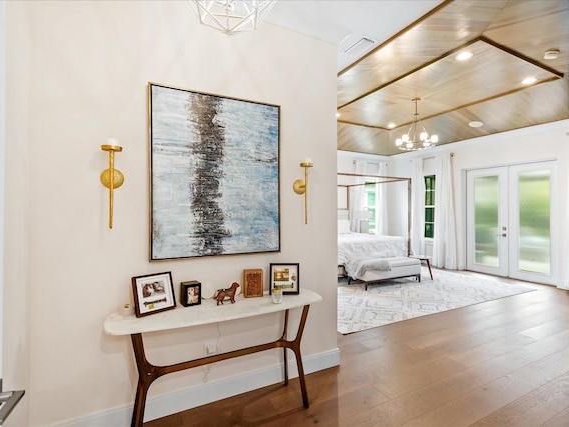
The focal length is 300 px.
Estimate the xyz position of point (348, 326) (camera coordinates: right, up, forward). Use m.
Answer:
(0.77, -1.36, 3.62)

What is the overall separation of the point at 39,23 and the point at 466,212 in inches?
300

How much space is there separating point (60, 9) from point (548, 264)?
24.6 feet

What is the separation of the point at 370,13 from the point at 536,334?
12.4ft

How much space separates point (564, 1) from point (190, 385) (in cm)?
428

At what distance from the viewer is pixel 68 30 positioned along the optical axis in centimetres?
184

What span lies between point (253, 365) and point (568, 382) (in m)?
2.51

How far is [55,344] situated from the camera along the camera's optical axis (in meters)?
1.80

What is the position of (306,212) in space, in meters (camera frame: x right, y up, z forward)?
(0.19, 0.01, 2.53)

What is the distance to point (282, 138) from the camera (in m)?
2.46

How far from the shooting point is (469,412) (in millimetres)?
2024

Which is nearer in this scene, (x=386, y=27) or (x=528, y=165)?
(x=386, y=27)

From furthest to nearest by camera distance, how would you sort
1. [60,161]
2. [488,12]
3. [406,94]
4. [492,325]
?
1. [406,94]
2. [492,325]
3. [488,12]
4. [60,161]

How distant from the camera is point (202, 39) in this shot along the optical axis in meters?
2.19

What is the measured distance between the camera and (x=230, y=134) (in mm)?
2255

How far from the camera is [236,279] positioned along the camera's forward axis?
230 centimetres

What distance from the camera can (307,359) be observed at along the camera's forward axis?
2549 mm

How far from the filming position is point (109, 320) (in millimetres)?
1793

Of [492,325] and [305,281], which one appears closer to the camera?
[305,281]

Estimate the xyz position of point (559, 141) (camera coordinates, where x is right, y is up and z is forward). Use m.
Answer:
(4.92, 1.29, 5.22)

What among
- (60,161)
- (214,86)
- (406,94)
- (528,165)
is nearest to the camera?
(60,161)

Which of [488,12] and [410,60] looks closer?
[488,12]

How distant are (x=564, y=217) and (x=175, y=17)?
258 inches
